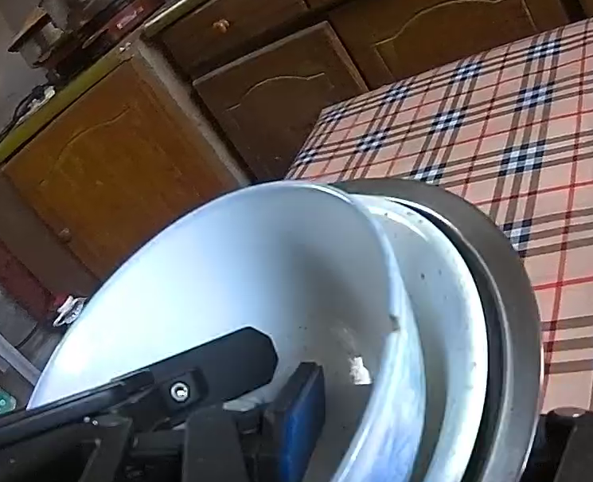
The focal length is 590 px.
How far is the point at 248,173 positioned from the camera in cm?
133.6

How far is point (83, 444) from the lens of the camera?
0.09m

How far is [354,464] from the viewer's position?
0.09m

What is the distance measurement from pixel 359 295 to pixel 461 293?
35 mm

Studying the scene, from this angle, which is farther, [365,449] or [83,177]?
[83,177]

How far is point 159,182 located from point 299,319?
1.14 m

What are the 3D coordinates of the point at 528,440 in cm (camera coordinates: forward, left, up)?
(9.3, -3.9, -3.5)

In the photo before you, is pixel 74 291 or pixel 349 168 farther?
pixel 74 291

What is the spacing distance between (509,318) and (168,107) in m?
1.16

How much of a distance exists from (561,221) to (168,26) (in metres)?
0.92

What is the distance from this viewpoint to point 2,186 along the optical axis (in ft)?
4.08

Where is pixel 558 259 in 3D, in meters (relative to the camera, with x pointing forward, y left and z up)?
(0.373, -0.175, -0.013)

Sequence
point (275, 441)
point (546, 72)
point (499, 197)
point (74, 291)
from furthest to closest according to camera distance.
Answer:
1. point (74, 291)
2. point (546, 72)
3. point (499, 197)
4. point (275, 441)

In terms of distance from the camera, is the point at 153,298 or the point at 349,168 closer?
the point at 153,298

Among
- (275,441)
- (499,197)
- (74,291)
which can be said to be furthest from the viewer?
(74,291)

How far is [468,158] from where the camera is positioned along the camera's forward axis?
1.737ft

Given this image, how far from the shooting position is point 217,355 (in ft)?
0.51

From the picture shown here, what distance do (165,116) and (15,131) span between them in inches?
13.26

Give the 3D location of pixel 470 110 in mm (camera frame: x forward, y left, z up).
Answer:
(590, -179, 137)

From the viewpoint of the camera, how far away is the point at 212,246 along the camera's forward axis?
170mm

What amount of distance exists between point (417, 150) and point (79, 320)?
1.553 ft

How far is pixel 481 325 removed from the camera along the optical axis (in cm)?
10.9

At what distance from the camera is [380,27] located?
2.940ft
